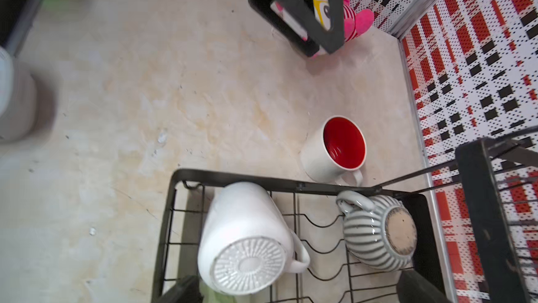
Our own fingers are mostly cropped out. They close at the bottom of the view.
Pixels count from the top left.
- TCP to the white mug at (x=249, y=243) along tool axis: 82 millimetres
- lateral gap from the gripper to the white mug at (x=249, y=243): 46 millimetres to the left
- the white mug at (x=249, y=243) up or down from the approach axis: down
